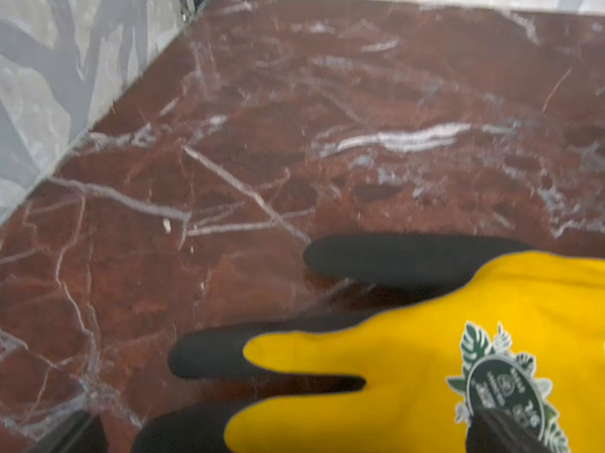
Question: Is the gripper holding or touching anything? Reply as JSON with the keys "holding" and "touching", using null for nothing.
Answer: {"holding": null, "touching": null}

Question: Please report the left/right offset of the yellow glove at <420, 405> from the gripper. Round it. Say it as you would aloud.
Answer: Two inches to the right

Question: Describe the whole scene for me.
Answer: A yellow and black glove with a leafy printed emblem rests on a polished reddish-brown stone surface with pale veins. A grey and white patterned surface borders the stone on the left. Dark, blurry gripper tips show at the bottom edge of the picture.

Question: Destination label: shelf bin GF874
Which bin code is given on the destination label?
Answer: The bin code is GF874.

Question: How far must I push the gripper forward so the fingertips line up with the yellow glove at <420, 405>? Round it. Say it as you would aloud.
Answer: One inch

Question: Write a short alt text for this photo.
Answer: A bright work glove with dark fingertips lies on a reddish-brown marbled surface.

